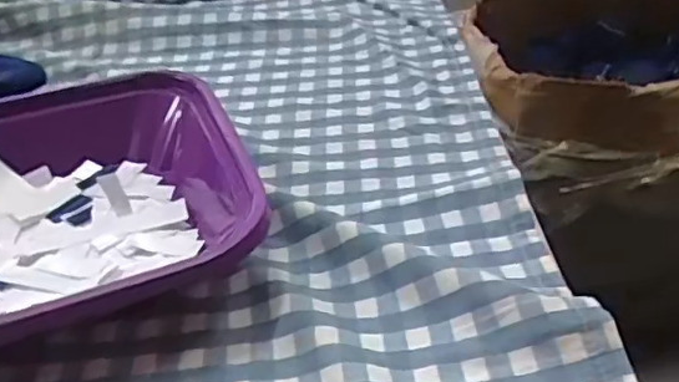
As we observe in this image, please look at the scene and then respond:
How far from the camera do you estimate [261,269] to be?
30.9 centimetres

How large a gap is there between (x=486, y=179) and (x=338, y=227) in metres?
0.082

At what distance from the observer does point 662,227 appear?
41.94 inches

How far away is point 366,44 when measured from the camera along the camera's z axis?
0.507m

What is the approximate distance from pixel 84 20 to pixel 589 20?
3.410 ft

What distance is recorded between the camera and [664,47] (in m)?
1.324

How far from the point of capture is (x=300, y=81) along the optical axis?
1.558 feet

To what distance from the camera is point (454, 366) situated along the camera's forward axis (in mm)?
261

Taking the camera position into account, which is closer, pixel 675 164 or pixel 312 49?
pixel 312 49

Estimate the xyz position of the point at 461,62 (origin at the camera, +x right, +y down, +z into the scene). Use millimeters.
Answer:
(82, -85, 474)

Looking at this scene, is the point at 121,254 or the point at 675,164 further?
the point at 675,164

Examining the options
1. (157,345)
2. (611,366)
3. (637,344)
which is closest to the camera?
(611,366)

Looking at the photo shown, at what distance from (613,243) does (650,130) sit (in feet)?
0.604

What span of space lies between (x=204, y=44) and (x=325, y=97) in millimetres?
129

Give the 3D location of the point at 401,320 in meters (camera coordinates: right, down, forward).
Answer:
(0.025, 0.052, 0.283)

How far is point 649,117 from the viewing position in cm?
100.2

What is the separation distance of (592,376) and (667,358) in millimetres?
1121

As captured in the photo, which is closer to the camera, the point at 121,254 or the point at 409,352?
the point at 409,352

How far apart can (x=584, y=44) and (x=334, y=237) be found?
1171 millimetres

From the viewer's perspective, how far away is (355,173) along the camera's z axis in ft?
1.232

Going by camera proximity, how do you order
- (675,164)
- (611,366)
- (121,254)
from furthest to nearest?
(675,164)
(121,254)
(611,366)

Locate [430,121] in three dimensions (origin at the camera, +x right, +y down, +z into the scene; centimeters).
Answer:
(5.3, -4.0, 41.4)

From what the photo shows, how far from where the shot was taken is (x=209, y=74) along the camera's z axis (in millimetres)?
495
